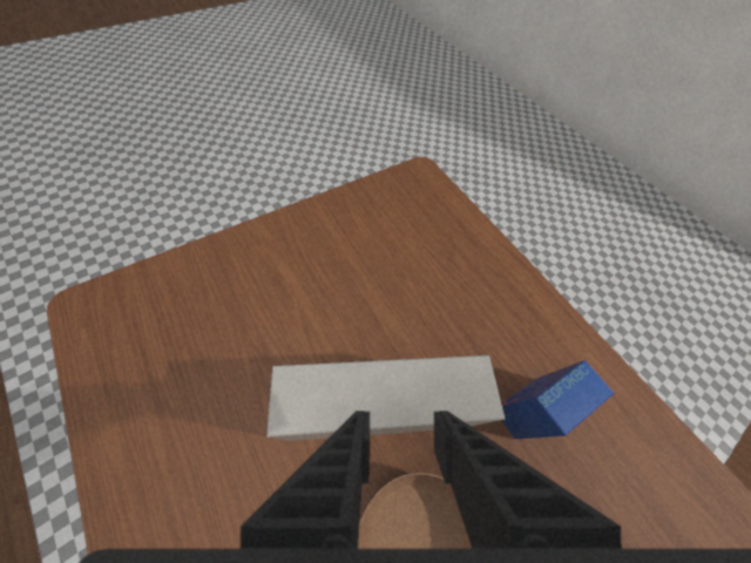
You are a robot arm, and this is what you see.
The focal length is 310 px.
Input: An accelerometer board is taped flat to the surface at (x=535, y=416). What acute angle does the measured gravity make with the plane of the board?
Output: Approximately 0 deg
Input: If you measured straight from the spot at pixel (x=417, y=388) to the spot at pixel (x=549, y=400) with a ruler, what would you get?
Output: Approximately 9.6 centimetres
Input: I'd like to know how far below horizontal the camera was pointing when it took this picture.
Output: Approximately 61 deg
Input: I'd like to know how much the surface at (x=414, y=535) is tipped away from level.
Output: Approximately 0 deg
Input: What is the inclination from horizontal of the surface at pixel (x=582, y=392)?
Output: Approximately 0 deg
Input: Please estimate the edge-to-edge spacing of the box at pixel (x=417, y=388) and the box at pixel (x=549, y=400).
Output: Approximately 3.3 centimetres
